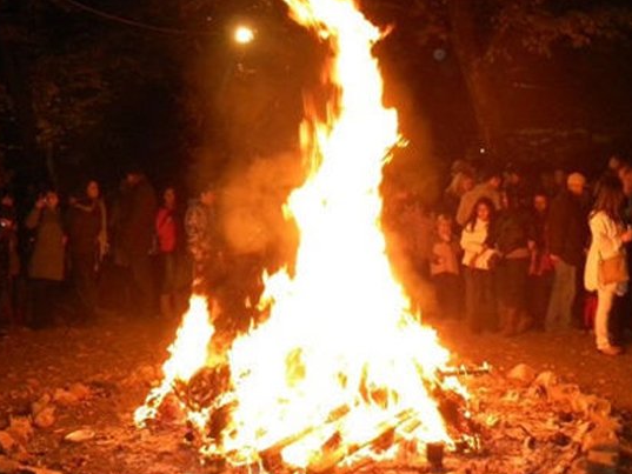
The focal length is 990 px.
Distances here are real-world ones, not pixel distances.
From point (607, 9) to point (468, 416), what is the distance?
10976 millimetres

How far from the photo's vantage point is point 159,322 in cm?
1452

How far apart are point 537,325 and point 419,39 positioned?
7.09 m

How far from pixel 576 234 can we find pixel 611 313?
1.23 metres

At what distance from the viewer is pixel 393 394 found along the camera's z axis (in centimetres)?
864

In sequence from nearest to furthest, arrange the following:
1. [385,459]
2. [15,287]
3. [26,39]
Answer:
1. [385,459]
2. [15,287]
3. [26,39]

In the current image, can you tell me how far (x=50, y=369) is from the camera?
11.8 metres

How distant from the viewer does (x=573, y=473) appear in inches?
288

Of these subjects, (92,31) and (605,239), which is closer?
(605,239)

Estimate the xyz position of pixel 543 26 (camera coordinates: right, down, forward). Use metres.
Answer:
(3.88, -3.59, 16.74)

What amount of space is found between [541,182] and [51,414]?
354 inches

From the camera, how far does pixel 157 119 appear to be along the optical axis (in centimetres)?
2327

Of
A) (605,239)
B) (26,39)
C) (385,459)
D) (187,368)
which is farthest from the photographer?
(26,39)

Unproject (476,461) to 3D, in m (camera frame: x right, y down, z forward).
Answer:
(1.28, 1.80, 7.86)

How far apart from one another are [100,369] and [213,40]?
11604mm

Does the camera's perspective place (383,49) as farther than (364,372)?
Yes

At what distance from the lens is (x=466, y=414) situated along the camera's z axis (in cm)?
875

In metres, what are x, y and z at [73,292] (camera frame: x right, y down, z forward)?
(-3.76, 0.86, 15.41)

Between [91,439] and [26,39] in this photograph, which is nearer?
[91,439]

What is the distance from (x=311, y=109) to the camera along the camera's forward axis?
37.0ft

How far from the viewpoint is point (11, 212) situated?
46.0ft

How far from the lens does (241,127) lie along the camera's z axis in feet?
70.5

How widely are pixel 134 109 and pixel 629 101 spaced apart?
11172 millimetres
